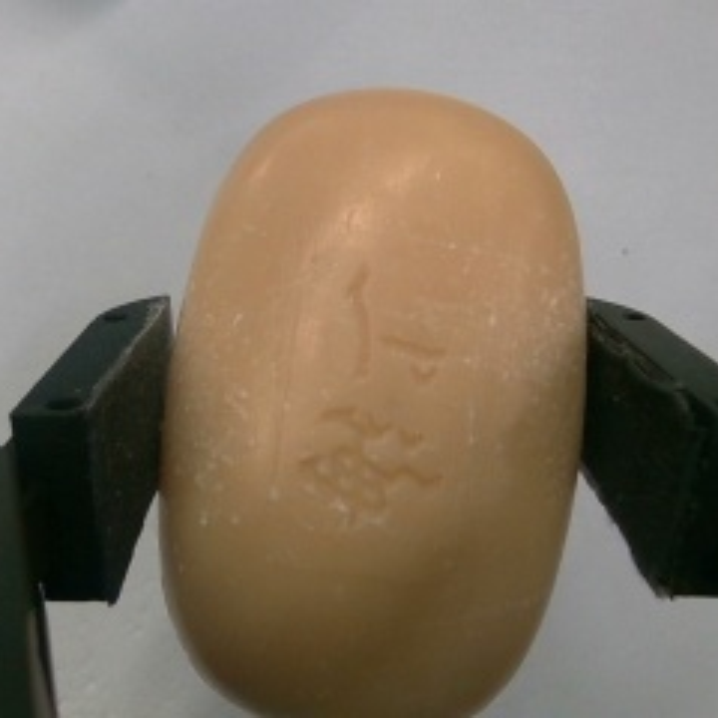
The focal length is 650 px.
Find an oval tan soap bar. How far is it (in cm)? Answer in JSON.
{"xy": [375, 384], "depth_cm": 8.0}
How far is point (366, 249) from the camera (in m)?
0.083
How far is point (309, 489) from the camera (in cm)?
7.9
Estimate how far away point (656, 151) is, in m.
0.197
